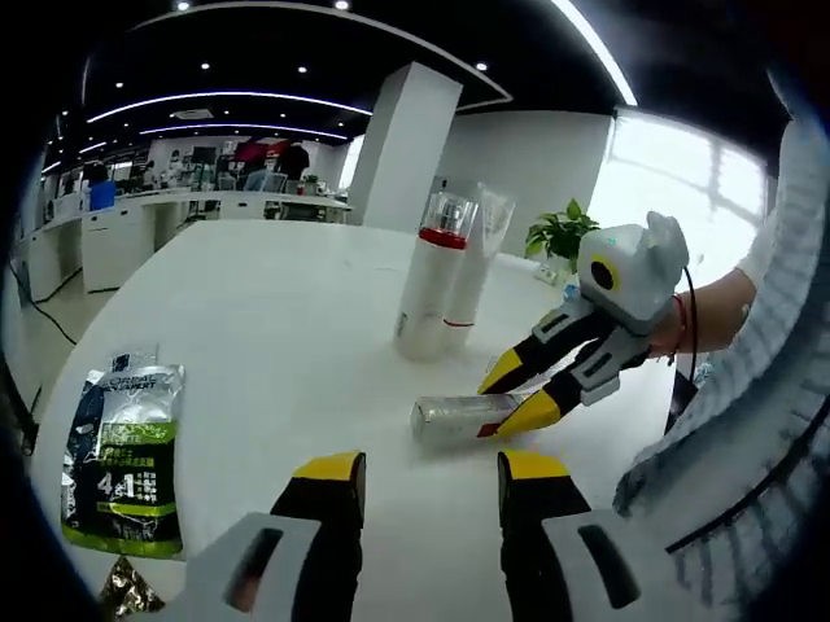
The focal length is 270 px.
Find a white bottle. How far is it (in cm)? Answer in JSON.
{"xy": [448, 214], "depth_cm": 23.2}
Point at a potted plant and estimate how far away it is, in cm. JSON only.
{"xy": [554, 236], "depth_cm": 99.1}
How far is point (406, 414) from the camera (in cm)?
20.8
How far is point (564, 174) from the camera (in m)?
2.01
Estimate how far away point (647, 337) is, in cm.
15.4
